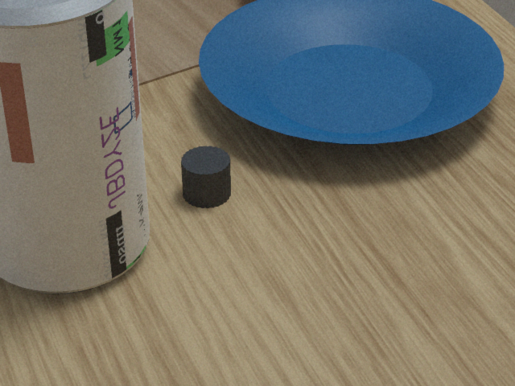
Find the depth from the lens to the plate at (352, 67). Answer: 57.6 centimetres
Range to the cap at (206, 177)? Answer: 48.6 centimetres
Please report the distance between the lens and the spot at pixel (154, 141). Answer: 53.5 centimetres
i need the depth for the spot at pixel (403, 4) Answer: 59.8 centimetres
